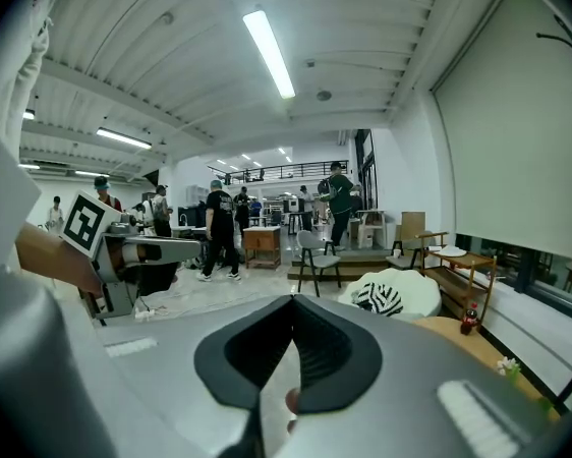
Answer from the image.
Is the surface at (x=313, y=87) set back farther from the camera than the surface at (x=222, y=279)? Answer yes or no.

no

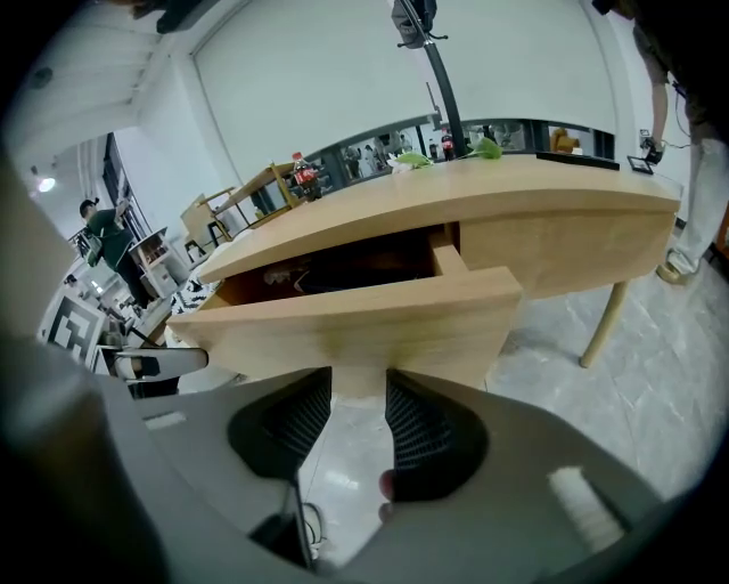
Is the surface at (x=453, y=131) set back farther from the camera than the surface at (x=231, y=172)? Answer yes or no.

no

